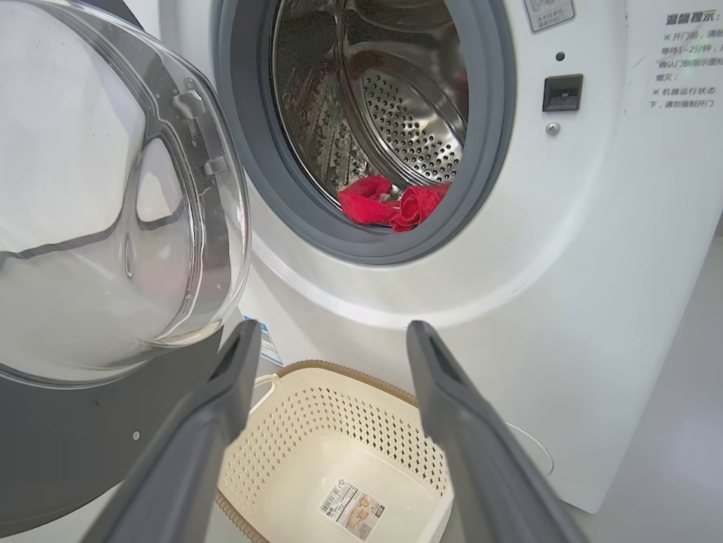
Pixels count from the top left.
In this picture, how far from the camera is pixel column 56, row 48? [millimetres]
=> 200 millimetres
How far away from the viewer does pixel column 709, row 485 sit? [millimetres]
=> 469 millimetres
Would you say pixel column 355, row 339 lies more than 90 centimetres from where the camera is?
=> no
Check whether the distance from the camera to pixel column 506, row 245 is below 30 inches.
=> yes
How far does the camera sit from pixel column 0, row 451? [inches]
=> 7.7 inches
